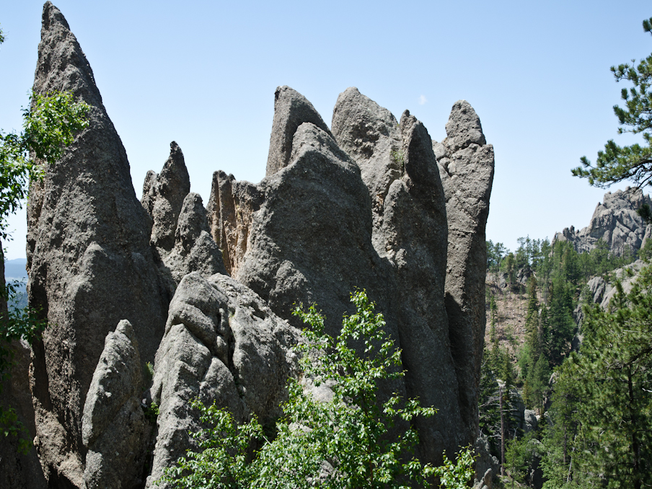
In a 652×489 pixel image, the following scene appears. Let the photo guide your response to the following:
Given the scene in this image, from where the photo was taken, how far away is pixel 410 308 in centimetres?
1651

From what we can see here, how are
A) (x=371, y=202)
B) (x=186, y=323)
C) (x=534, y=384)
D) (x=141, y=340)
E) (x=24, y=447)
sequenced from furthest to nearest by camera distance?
(x=534, y=384) → (x=371, y=202) → (x=141, y=340) → (x=186, y=323) → (x=24, y=447)

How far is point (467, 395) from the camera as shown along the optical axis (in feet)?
57.7

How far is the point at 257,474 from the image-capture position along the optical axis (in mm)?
8418

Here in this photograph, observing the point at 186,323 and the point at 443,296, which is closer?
the point at 186,323

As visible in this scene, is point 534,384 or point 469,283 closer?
point 469,283

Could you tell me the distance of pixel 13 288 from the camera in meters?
10.1

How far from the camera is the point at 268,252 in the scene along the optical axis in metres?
14.5

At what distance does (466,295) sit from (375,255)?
473 centimetres

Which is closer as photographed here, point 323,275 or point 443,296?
point 323,275

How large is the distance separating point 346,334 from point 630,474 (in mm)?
16596

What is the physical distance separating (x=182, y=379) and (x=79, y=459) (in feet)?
12.4

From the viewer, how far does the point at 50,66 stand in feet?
50.3

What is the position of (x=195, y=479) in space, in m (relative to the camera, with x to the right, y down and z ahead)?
(-1.85, 3.33, 8.27)

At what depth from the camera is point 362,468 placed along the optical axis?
328 inches

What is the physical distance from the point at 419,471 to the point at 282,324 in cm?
526

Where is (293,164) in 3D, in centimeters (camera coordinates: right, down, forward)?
(-85, -208, 1520)

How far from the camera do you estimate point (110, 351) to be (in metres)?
10.2

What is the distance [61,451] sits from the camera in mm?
12379

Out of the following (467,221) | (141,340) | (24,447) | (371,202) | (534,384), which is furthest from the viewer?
(534,384)

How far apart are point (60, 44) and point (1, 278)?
6.86m

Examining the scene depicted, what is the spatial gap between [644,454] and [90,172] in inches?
785

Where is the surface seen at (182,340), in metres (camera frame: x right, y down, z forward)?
(-2.63, 1.76, 10.69)
